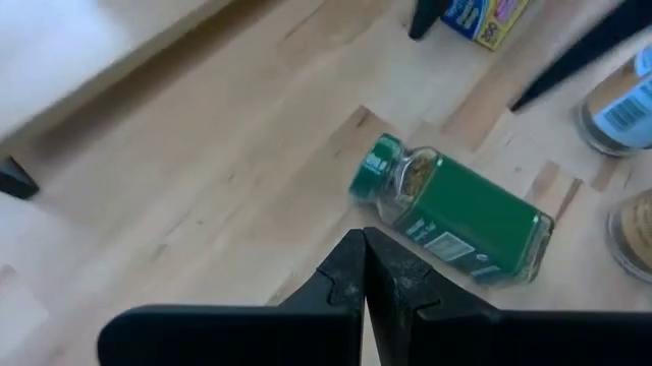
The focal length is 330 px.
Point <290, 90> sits 25.3 centimetres from the camera.
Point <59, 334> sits 18.3 centimetres from the camera.
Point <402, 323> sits 6.4 centimetres from the camera.
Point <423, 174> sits 18.5 centimetres from the camera.
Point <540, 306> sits 20.1 centimetres from the camera.
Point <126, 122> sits 23.5 centimetres from the camera.
